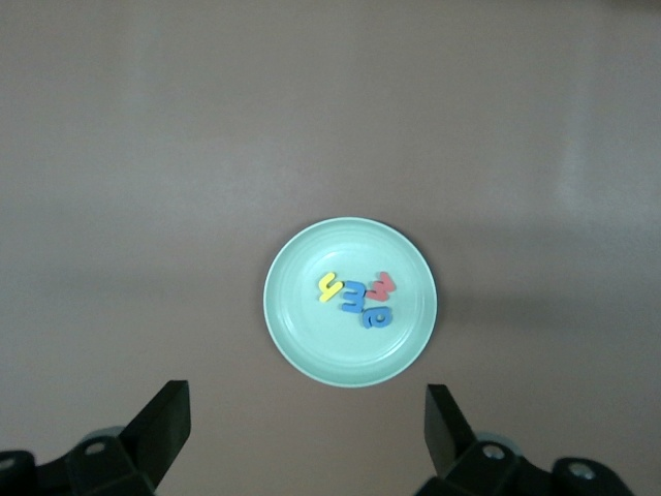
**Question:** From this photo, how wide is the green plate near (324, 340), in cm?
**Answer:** It measures about 20.0cm.

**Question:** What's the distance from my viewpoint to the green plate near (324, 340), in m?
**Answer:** It's 0.493m away.

